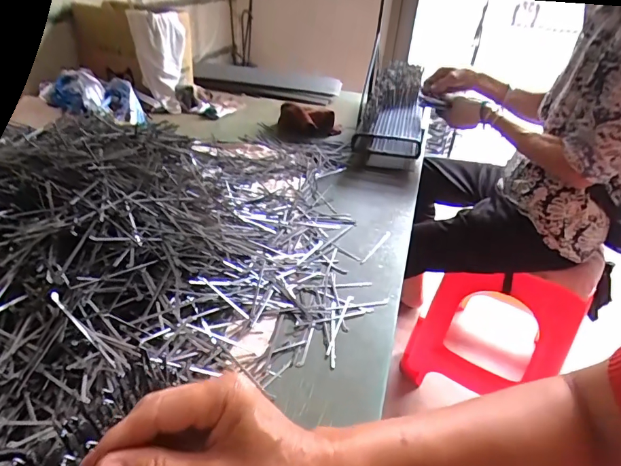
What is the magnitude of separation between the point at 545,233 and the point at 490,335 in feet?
2.49

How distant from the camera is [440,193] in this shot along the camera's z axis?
131.6cm

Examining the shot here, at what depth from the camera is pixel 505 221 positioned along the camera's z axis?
918mm

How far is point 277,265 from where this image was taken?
63.8 cm

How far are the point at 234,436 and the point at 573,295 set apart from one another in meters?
0.94

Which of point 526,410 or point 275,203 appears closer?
point 526,410

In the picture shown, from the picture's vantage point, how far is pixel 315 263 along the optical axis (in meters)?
0.66

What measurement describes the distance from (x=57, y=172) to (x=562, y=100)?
0.88 m

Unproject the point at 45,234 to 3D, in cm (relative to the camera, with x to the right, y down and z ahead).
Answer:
(-30.7, 0.1, 48.6)

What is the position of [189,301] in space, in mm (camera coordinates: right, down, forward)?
(-151, 86, 526)

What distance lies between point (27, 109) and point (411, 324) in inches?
51.55

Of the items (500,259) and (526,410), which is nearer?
(526,410)

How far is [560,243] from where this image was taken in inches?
33.55

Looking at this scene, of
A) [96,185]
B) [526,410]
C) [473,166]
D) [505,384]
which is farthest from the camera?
[473,166]

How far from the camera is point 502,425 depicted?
0.941ft

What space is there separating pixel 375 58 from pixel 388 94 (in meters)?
0.20

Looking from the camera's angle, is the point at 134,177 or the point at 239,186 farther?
the point at 239,186

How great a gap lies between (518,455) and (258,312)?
0.34 m

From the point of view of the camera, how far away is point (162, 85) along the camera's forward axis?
1.24 metres

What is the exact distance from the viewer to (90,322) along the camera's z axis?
1.502ft

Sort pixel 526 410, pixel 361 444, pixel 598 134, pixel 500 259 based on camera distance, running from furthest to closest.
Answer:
pixel 500 259
pixel 598 134
pixel 526 410
pixel 361 444

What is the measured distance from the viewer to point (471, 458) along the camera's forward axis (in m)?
0.27

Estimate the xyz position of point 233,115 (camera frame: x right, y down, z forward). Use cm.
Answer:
(-23.5, -36.0, 128.0)
